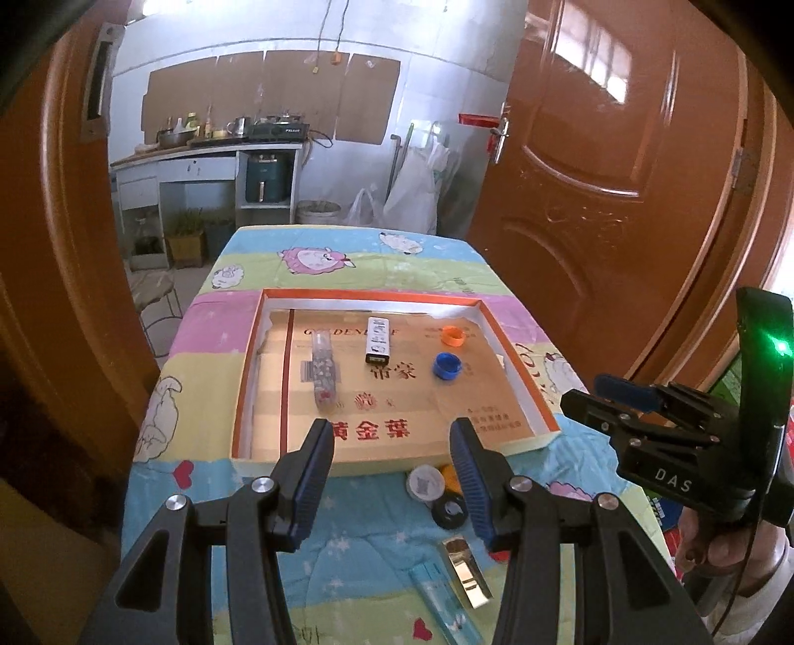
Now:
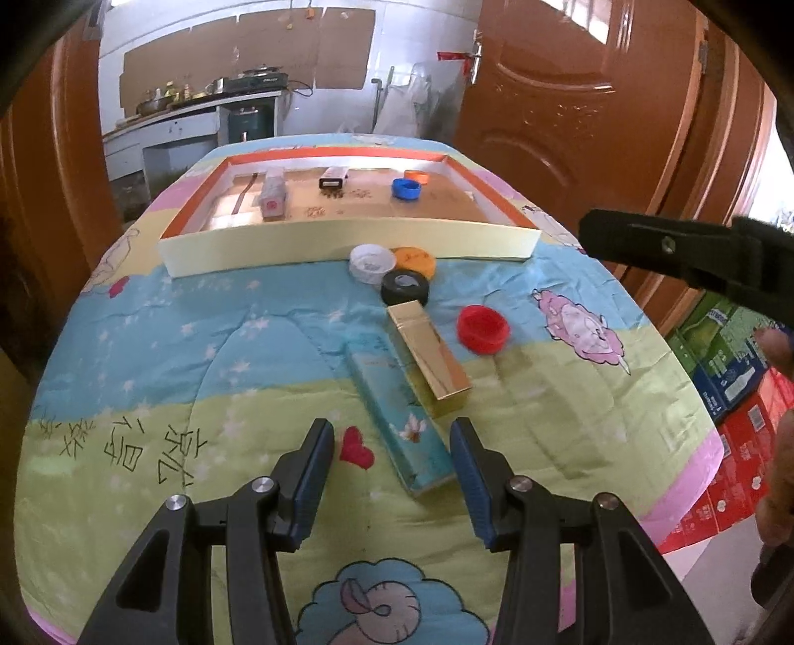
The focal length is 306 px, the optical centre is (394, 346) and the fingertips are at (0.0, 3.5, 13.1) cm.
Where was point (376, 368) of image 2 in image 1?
[435, 589]
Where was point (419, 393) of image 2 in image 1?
[461, 599]
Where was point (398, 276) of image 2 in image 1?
[446, 502]
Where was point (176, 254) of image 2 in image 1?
[246, 467]
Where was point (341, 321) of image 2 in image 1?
[405, 542]
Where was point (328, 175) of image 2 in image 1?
[374, 346]
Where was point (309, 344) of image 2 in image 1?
[384, 564]
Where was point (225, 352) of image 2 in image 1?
[319, 568]
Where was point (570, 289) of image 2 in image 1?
[574, 472]
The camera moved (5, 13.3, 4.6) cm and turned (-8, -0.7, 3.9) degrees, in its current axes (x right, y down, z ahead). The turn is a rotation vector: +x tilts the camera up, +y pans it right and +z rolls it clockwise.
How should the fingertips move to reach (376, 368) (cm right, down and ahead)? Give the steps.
Match in image 1: (435, 589)
Lens distortion: too large to triangulate
Estimated depth ≈ 14.3 cm
Right of the camera = (x - centre x) × depth / focal length = (376 - 394) × 14.3 / 306 = -0.8 cm
Down from the camera = (y - centre y) × depth / focal length = (368 - 346) × 14.3 / 306 = 1.0 cm
From the fingertips = (right, down, depth) - fingertips = (-0.8, 1.0, 14.3) - (0.0, 3.5, 13.1) = (-0.8, -2.5, 1.2) cm
Between the fingers? no
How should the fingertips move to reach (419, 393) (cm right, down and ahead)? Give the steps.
Match in image 1: (461, 599)
Lens distortion: too large to triangulate
Estimated depth ≈ 13.7 cm
Right of the camera = (x - centre x) × depth / focal length = (419 - 394) × 13.7 / 306 = 1.1 cm
Down from the camera = (y - centre y) × depth / focal length = (393 - 346) × 13.7 / 306 = 2.1 cm
From the fingertips = (right, down, depth) - fingertips = (1.1, 2.1, 13.7) - (0.0, 3.5, 13.1) = (1.1, -1.4, 0.6) cm
Between the fingers? maybe
